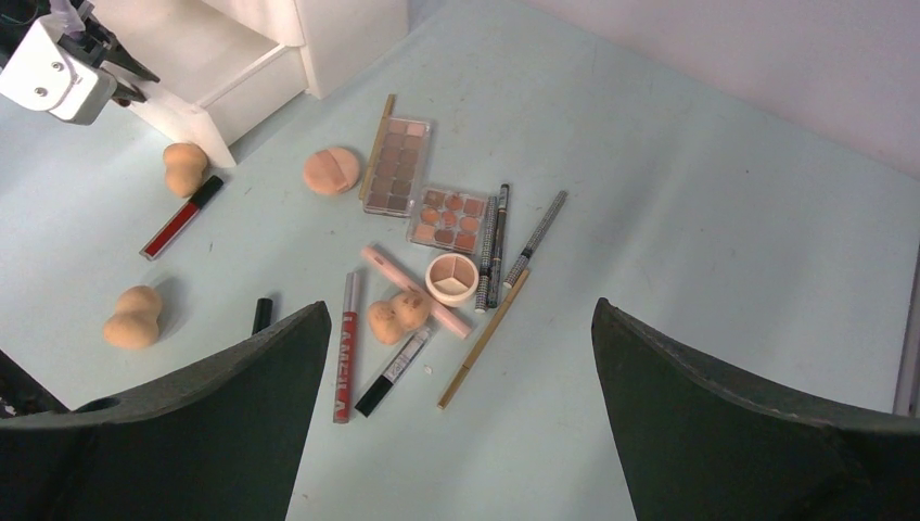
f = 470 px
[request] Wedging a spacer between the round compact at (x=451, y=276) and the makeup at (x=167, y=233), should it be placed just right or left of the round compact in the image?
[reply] left
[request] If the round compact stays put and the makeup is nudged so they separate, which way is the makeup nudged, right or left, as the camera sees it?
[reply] left
